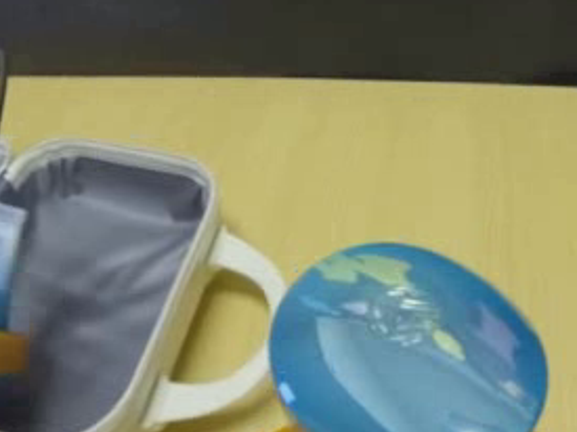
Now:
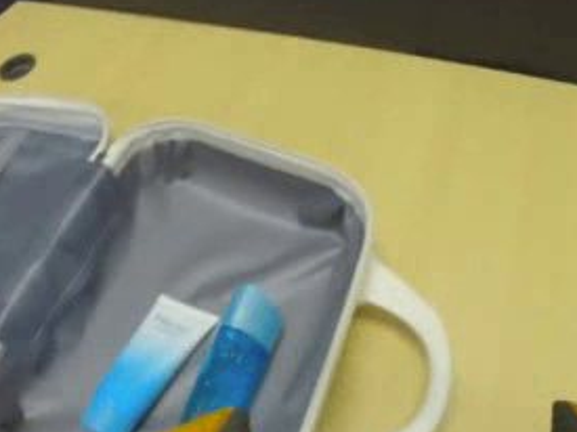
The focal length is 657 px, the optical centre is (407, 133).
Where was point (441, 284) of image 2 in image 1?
[296, 255]
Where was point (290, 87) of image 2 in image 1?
[180, 112]
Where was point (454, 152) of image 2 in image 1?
[324, 147]
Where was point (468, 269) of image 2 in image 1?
[335, 239]
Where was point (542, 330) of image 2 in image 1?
hidden
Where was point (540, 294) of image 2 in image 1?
hidden
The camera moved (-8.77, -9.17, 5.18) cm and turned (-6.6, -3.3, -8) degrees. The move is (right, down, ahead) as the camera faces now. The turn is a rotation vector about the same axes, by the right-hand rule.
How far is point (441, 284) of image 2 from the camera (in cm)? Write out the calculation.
In image 1: (296, 255)
Lens distortion: too large to triangulate
Depth by eye ≈ 49.8 cm
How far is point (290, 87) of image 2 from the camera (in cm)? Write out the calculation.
In image 1: (180, 112)
Lens distortion: too large to triangulate
Depth by eye ≈ 69.2 cm
